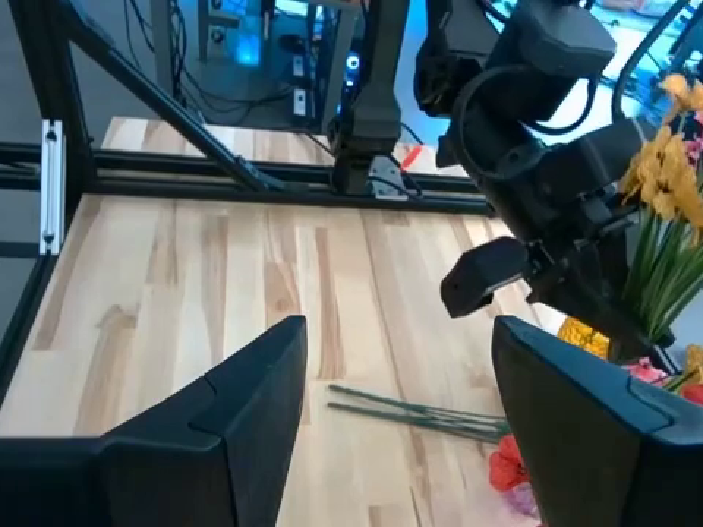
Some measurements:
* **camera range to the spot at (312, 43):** 258.8 cm
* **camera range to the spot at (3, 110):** 214.8 cm
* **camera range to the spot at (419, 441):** 48.6 cm
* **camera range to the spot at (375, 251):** 66.8 cm
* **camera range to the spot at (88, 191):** 64.3 cm
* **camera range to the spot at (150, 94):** 55.6 cm
